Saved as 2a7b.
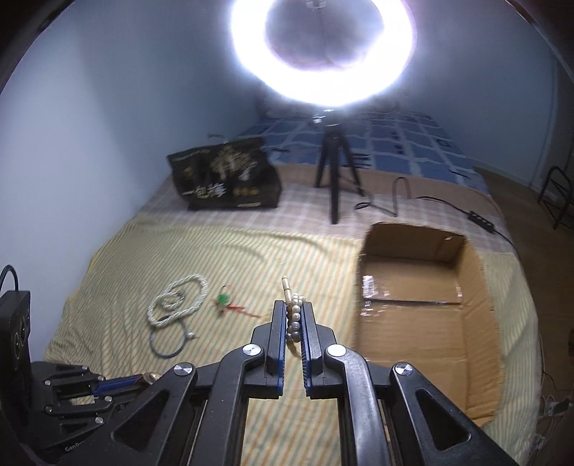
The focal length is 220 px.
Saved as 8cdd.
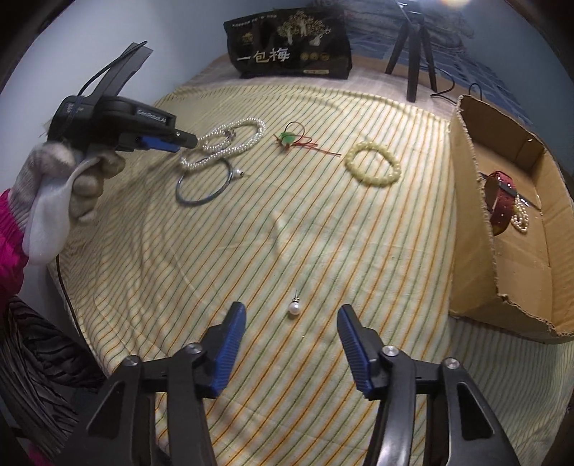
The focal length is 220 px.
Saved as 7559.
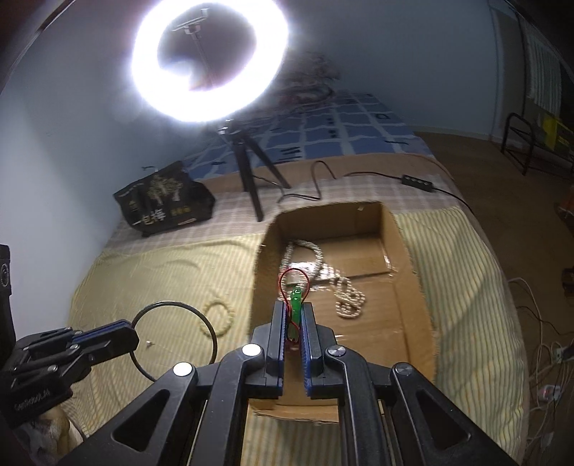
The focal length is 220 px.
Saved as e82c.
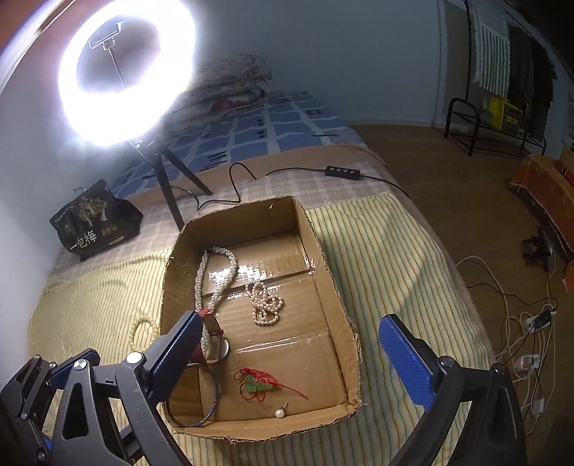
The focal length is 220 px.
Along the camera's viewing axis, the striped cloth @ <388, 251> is 279 millimeters out.
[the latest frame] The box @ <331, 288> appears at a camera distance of 204 millimeters.
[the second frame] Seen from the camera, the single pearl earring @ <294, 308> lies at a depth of 148 millimeters.
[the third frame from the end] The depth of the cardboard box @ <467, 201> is 131 millimeters.
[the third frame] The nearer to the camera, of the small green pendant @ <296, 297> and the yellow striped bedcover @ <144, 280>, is the small green pendant.
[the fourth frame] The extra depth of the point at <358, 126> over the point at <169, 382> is 1369 millimeters.
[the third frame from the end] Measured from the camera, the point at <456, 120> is 144 millimeters away.
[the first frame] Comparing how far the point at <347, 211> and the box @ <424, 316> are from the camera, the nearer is the box @ <424, 316>.
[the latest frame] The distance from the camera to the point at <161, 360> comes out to 68 millimeters.
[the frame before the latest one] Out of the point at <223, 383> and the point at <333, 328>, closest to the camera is the point at <223, 383>.
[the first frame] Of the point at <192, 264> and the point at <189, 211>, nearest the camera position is the point at <192, 264>.
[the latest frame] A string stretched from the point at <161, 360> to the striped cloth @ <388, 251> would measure 283 millimeters.
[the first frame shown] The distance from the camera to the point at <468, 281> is 232 millimeters.
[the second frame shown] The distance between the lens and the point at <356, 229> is 172 millimeters.
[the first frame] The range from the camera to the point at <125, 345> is 266 millimeters.
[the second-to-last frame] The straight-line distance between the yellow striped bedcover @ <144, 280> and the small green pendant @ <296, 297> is 400 millimeters.
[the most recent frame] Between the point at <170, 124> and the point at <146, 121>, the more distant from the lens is the point at <170, 124>.
